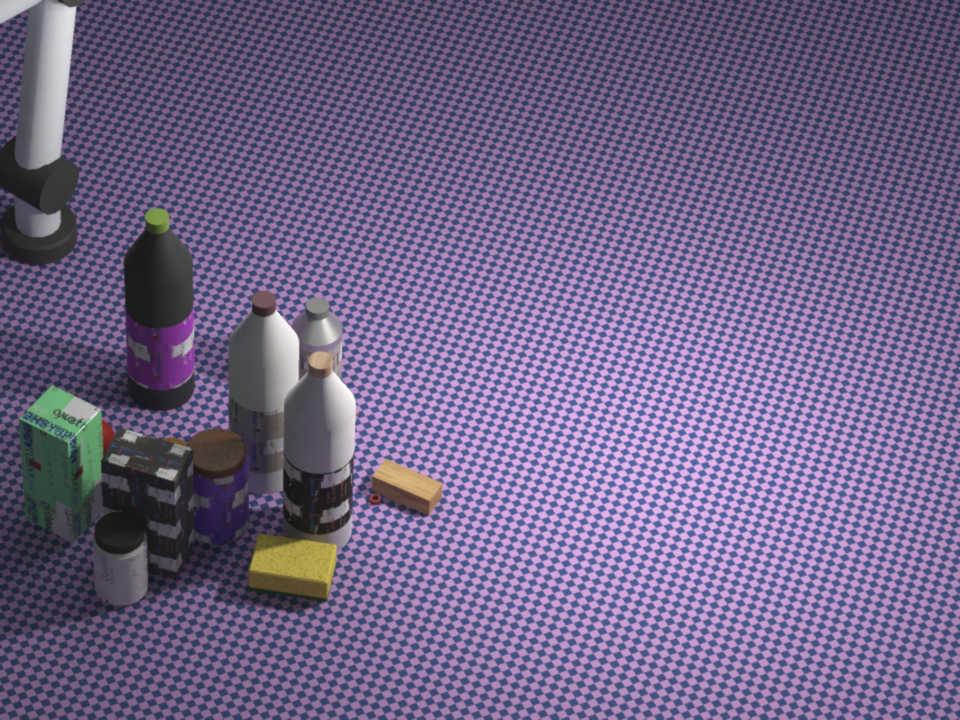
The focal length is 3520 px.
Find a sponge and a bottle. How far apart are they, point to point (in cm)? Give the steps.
Sponge: at (292, 567), depth: about 438.8 cm
Bottle: at (319, 456), depth: about 432.0 cm
Offset in the image plane: about 14.5 cm
Depth offset = 438.8 - 432.0 = 6.8 cm
Distance = sqrt(offset in the image plane^2 + depth offset^2) = sqrt(14.5^2 + 6.8^2) = 16.0 cm
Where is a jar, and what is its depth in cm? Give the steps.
Location: (120, 558)
Edges: (118, 511), (121, 605)
Size in the image = sqrt((121 - 118)^2 + (605 - 511)^2) = 94 px
True size: about 12.3 cm
Depth = focal length * true size / size in the image = 3520 * 12.3 / 94 = 460.6 cm
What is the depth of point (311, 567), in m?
4.39
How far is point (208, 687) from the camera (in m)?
4.30
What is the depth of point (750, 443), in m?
4.62
